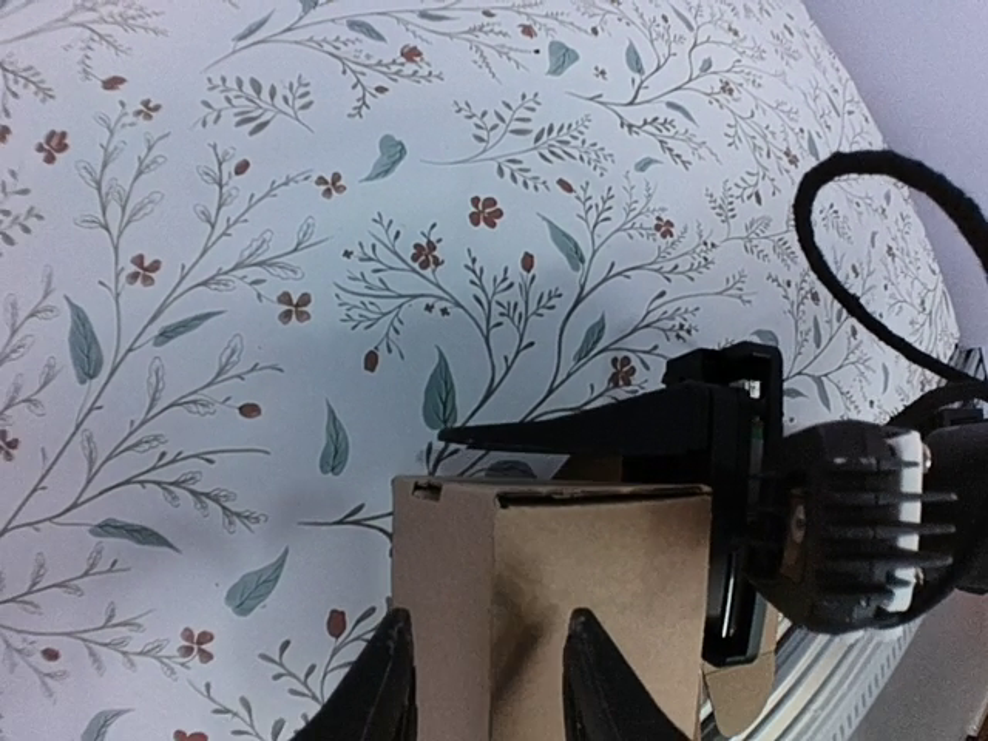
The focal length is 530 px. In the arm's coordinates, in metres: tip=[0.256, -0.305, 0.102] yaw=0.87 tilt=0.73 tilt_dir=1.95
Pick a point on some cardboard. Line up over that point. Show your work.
Cardboard: at (496, 562)
Spot straight below the gripper: (467, 618)
Error right in the picture ≈ 0.003 m
Error up in the picture ≈ 0.013 m
Picture right, in the arm's axes = (cos(yaw), sin(yaw)) = (cos(0.87), sin(0.87)) = (0.645, 0.764)
Picture up, in the arm's axes = (-sin(yaw), cos(yaw)) = (-0.764, 0.645)
Move = error right × picture right + error up × picture up = 0.003 × (0.645, 0.764) + 0.013 × (-0.764, 0.645) = (-0.008, 0.011) m
Target = tip + move = (0.256, -0.305) + (-0.008, 0.011) = (0.248, -0.294) m
Distance to move = √((-0.008)² + 0.011²) = 0.014 m
Lined up before moving (within 0.02 m)? 0.014 < 0.02, so yes
